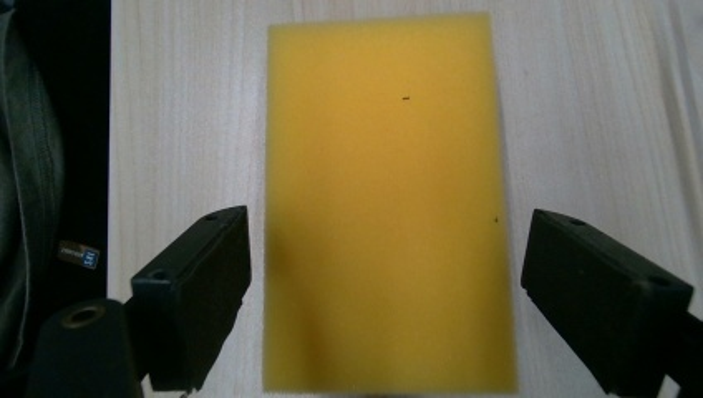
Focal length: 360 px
Q: Locate a sponge and estimate the distance from the camera (cm).
A: <385, 199>, 10 cm
